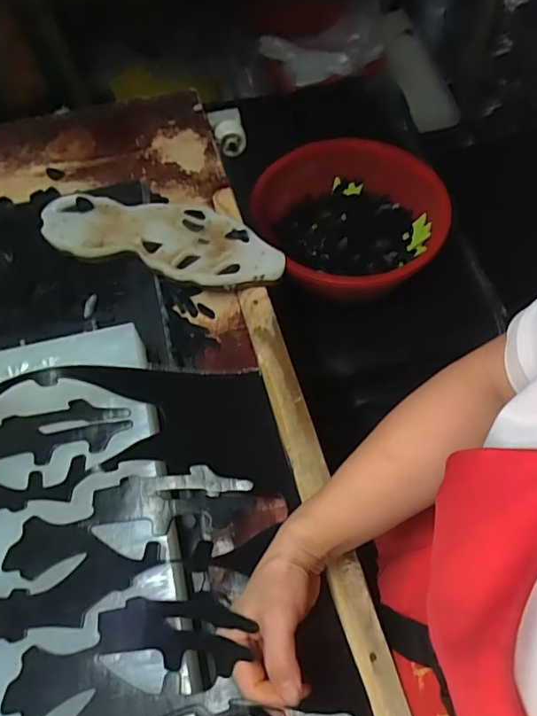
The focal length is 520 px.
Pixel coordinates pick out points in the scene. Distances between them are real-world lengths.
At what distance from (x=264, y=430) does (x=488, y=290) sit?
30.02 inches

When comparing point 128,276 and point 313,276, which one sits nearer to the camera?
point 128,276

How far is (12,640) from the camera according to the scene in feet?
1.254

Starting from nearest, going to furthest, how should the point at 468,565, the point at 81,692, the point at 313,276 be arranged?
the point at 468,565
the point at 81,692
the point at 313,276

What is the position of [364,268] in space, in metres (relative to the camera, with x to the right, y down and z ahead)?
(0.212, -0.178, 1.144)

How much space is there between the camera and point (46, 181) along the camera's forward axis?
0.735 m

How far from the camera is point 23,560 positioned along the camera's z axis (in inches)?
16.44

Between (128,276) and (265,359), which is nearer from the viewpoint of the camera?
(265,359)

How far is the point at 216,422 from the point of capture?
0.503 m

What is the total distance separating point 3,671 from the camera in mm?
370

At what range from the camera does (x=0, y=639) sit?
1.257ft

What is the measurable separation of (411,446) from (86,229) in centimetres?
44.6

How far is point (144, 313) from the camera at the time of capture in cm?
59.5

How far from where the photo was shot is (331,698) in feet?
1.236

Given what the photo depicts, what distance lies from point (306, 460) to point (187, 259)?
10.63 inches

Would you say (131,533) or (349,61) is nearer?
(131,533)

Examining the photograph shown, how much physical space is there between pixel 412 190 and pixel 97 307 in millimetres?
823

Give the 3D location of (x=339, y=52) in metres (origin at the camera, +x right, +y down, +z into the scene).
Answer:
(0.236, -0.912, 1.779)

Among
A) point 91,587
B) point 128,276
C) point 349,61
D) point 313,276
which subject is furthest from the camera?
point 349,61

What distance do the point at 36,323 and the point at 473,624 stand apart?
0.537 meters

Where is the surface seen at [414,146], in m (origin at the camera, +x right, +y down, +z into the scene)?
(0.455, -0.620, 1.679)

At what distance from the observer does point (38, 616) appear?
391 mm

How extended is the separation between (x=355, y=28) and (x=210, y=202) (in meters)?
1.404
